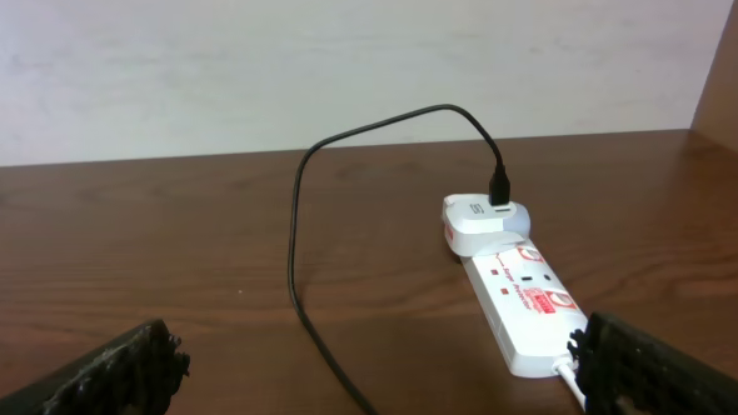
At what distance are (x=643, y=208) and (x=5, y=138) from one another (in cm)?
83.6

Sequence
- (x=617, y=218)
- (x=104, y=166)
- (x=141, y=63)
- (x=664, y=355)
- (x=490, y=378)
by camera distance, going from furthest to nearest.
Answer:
(x=104, y=166) → (x=141, y=63) → (x=617, y=218) → (x=490, y=378) → (x=664, y=355)

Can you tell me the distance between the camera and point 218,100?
1.851 ft

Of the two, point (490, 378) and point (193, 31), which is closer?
point (490, 378)

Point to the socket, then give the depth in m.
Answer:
[523, 303], 0.291 m

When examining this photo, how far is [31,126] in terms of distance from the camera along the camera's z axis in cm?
56.6

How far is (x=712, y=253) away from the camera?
1.223ft

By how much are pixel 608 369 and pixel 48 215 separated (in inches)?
22.67

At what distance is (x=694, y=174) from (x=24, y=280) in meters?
0.749

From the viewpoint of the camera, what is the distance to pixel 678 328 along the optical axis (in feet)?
0.984

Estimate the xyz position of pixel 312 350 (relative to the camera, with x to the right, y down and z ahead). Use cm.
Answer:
(-4.1, 10.3, 29.3)

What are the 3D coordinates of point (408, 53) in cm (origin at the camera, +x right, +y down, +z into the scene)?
(5.4, -21.1, 55.2)

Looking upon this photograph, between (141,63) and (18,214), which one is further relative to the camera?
(141,63)

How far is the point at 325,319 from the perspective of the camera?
12.54 inches

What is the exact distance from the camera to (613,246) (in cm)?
38.6

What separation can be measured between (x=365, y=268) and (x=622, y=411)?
0.291 metres

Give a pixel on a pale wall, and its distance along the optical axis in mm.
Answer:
(348, 59), 550 mm

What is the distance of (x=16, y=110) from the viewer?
21.78 inches

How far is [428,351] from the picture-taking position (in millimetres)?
287
